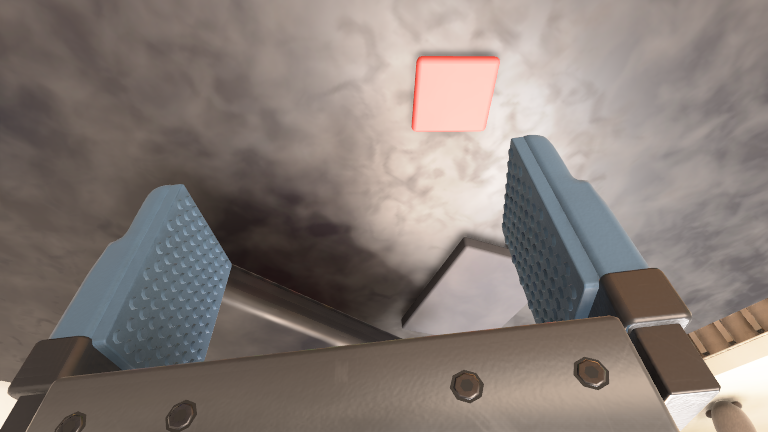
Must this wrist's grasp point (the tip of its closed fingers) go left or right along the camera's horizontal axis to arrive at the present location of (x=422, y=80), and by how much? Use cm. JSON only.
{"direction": "right", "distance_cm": 3.7}

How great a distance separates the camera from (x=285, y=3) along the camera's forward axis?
10.46 inches

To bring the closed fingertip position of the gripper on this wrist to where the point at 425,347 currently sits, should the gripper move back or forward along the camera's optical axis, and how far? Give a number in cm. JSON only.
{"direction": "back", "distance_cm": 6.6}

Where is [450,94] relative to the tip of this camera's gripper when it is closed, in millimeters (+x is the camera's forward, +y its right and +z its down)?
(175, 59, -88)

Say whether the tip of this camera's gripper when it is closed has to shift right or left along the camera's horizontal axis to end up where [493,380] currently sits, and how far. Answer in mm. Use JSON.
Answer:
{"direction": "right", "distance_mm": 25}

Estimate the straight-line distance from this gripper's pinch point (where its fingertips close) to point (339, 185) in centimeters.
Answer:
24.2

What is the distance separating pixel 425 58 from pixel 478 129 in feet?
0.24

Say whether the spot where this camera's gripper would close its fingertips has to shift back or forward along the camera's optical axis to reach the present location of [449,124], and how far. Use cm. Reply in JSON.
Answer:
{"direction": "forward", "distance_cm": 19.2}

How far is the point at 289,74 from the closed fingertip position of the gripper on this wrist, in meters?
0.20

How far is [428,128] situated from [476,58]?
0.06 meters

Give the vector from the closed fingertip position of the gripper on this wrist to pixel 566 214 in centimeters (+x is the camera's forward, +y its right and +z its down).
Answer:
(-4.0, 5.0, 0.2)

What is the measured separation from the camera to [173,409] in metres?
0.06

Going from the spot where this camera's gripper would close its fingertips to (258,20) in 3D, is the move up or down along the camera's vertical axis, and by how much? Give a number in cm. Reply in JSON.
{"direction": "up", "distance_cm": 12.7}

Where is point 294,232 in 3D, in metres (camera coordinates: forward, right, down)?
(0.408, -0.089, 0.016)

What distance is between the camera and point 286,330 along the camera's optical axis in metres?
0.34

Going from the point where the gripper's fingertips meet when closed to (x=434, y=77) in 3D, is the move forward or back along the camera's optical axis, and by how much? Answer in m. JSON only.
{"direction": "forward", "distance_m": 0.165}

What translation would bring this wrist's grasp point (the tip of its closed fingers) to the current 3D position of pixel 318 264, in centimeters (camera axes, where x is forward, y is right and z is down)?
(31.1, -6.1, 5.5)

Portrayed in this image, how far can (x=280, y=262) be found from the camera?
0.44 m

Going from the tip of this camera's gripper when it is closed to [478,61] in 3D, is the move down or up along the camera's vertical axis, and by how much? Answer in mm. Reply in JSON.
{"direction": "up", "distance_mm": 107}

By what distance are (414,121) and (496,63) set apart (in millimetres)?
72
